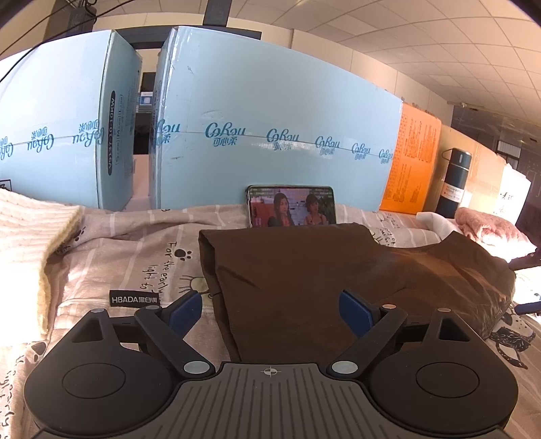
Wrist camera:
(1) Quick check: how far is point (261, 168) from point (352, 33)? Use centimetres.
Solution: 406.1 cm
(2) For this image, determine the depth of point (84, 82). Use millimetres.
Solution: 199 mm
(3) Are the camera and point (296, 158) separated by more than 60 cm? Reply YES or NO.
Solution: NO
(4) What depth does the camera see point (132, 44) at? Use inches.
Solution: 10.0 in
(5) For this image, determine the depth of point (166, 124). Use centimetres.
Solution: 25.8 cm
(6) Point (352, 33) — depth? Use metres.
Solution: 2.828 m
